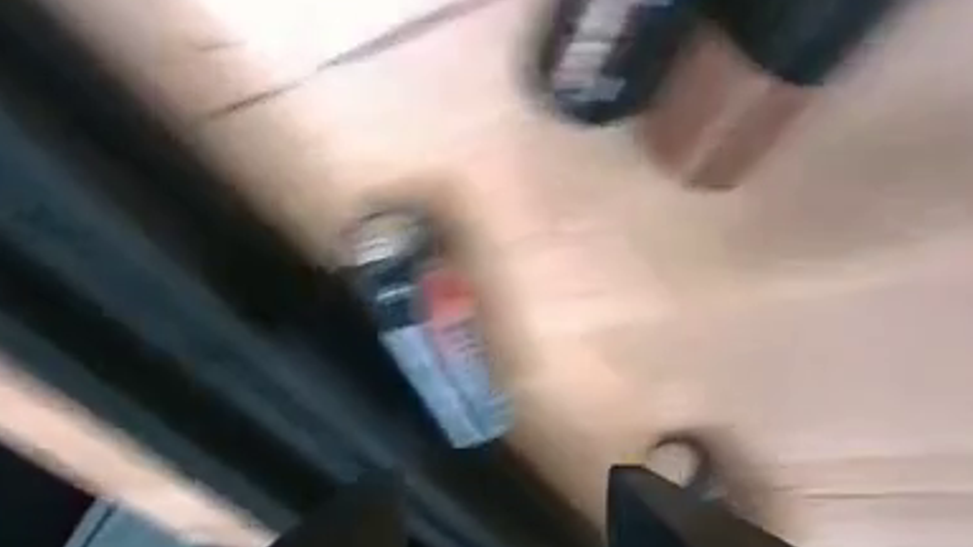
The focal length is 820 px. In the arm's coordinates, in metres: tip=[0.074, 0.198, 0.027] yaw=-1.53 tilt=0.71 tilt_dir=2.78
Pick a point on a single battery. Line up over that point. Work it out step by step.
Single battery: at (424, 325)
Spot straight below the gripper: (582, 299)
Offset right in the picture: about -0.022 m
Offset up in the picture: about 0.002 m
Picture right, in the arm's axes = (cos(yaw), sin(yaw)) = (cos(-1.53), sin(-1.53)) = (0.041, -0.999)
Picture up, in the arm's axes = (-sin(yaw), cos(yaw)) = (0.999, 0.041)
Move = offset right * picture right + offset up * picture up = -0.022 * (0.041, -0.999) + 0.002 * (0.999, 0.041) = (0.001, 0.022) m
Target = tip + move = (0.074, 0.198) + (0.001, 0.022) = (0.075, 0.220) m
Distance to move = sqrt(0.001^2 + 0.022^2) = 0.022 m
Lined up already (within 0.02 m)? 0.022 >= 0.02, so no
